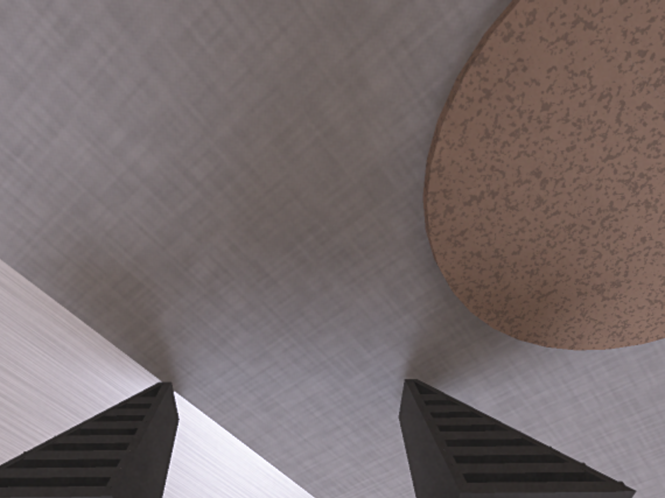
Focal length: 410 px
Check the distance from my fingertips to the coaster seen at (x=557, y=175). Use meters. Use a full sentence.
Measured from the fingertips, the coaster seen at (x=557, y=175) is 0.092 meters away.

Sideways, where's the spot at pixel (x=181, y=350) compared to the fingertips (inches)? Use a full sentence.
For the fingers to line up with the spot at pixel (x=181, y=350), the hand should shift 1.3 inches to the left.

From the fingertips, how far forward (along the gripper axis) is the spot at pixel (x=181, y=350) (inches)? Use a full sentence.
The spot at pixel (x=181, y=350) lies ahead of the gripper tips, along the gripper axis, by 0.2 inches.

